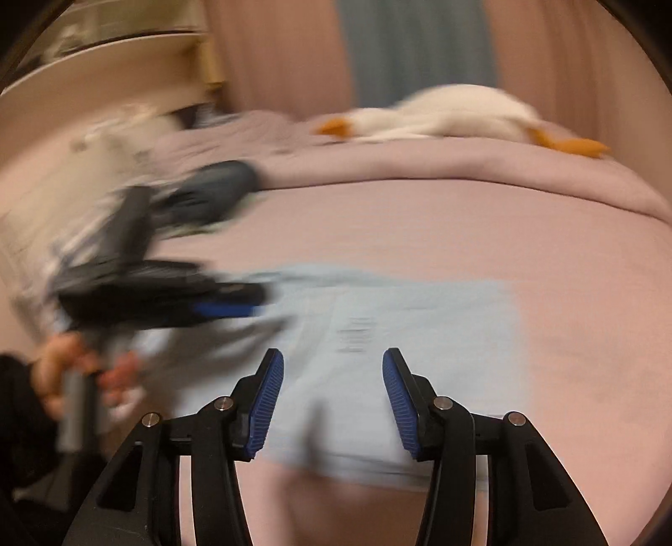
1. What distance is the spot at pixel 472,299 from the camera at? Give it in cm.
The range from the camera to the spot at pixel 472,299 is 23.7 cm.
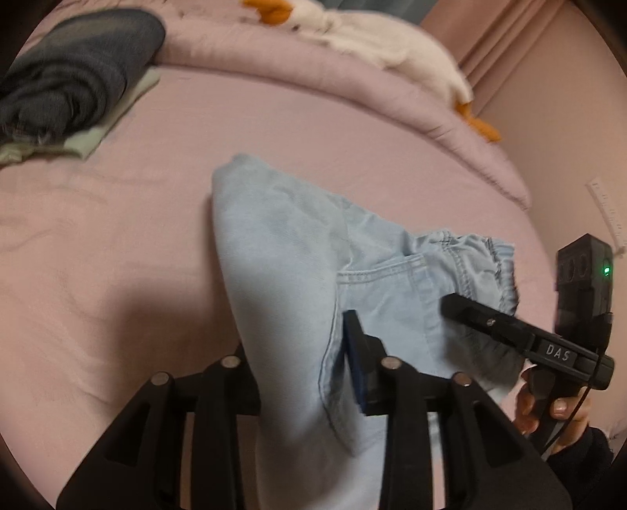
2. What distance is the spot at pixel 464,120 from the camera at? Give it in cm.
The range from the camera to the spot at pixel 464,120 is 57.1 cm.
